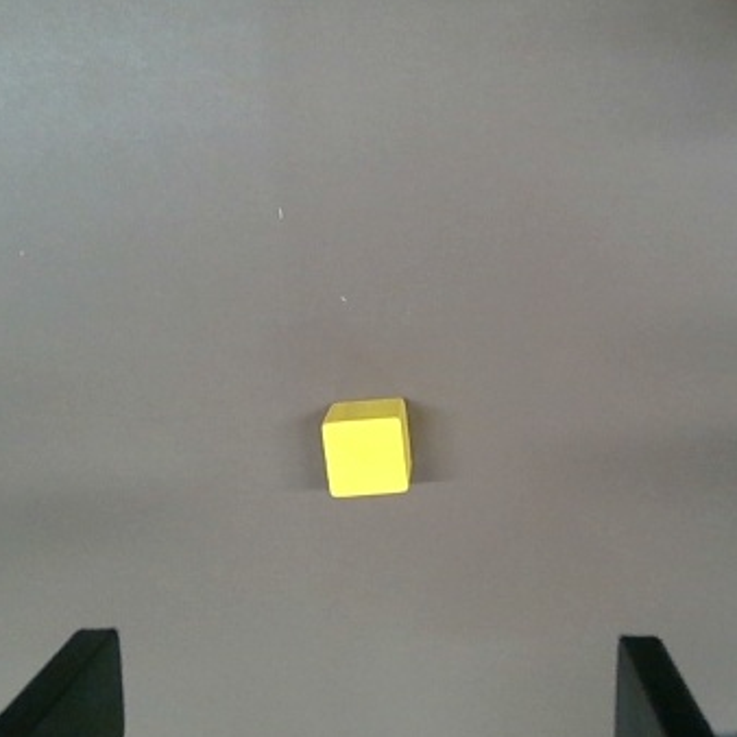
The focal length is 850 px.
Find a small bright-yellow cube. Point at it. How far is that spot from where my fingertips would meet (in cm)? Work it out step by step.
Where the fingertips would meet: pixel (377, 657), depth ≈ 16.4 cm
Small bright-yellow cube: pixel (363, 432), depth ≈ 51.3 cm
Ahead = object depth − fingertip depth = 51.3 − 16.4 = 34.9 cm
Right of the fingertips ≈ -3.1 cm
Down from the fingertips ≈ -1.0 cm
Total distance = √(ahead² + right² + down²) = √(34.9² + (-3.1)² + (-1.0)²) = 35.1 cm
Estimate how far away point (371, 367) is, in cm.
55.7
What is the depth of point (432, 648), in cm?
60.2
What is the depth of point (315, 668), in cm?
60.8
